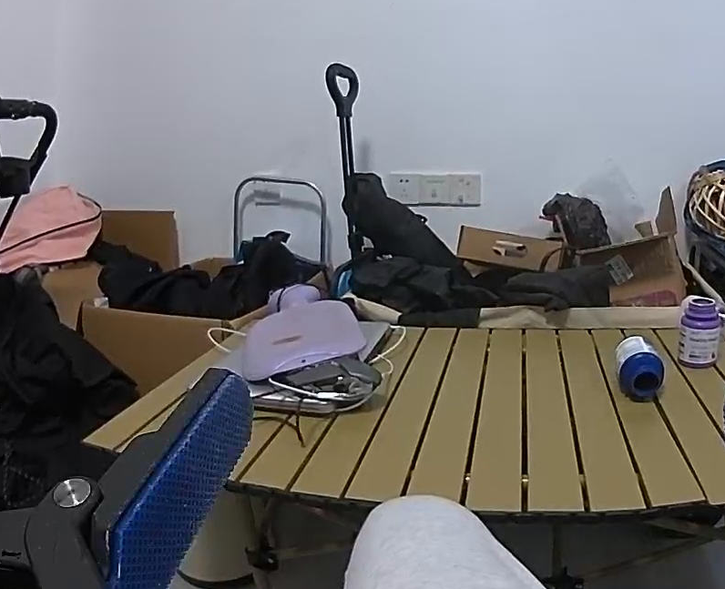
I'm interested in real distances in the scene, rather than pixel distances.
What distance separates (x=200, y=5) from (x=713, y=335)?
5.393 ft

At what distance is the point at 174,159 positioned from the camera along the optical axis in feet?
5.512

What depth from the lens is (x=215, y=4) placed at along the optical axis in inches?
60.35

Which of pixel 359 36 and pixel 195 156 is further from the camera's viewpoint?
pixel 195 156

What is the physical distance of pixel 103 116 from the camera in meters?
1.726

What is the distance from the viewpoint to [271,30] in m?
1.506

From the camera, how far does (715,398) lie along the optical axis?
24.57 inches

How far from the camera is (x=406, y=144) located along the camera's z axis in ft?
4.867

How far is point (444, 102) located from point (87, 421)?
1.161m

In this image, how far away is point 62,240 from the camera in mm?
1501

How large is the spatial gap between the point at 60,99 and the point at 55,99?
0.104 feet

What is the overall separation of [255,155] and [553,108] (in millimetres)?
860

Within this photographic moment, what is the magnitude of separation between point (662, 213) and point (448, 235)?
0.581 m

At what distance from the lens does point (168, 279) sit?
124.3 cm

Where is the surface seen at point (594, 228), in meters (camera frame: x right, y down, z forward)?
(0.526, -0.144, 1.197)

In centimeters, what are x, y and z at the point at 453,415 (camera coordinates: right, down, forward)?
(10.7, 15.1, 68.1)

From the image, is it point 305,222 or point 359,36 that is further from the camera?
point 305,222

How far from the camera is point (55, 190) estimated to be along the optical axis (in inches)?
62.44

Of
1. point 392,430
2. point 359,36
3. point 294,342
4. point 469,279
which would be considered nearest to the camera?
point 392,430

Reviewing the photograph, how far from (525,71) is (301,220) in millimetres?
748

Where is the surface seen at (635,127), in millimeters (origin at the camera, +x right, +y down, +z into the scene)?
(712, -433, 1304)

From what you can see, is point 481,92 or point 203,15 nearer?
point 481,92

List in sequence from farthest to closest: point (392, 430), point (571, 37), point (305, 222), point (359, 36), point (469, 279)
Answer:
point (305, 222) → point (359, 36) → point (571, 37) → point (469, 279) → point (392, 430)
